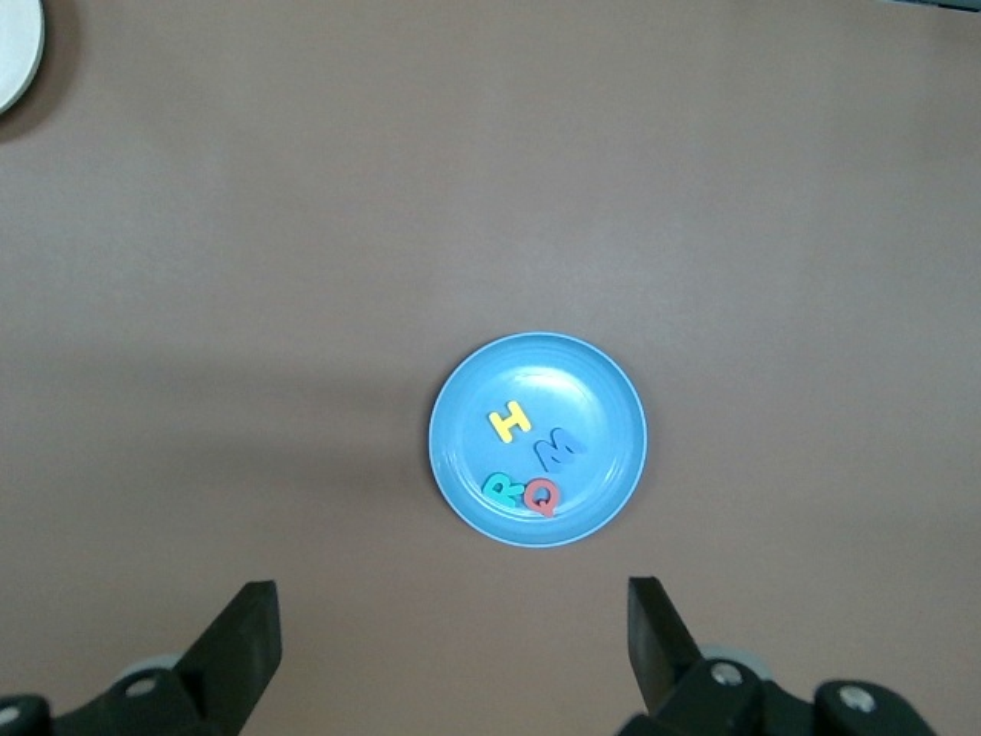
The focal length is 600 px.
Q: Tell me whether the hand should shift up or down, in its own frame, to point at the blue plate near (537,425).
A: down
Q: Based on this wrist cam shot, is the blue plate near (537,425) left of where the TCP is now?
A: no
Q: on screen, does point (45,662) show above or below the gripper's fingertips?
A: below
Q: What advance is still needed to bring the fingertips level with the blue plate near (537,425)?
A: 38.5 centimeters
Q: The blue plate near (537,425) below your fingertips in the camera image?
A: no
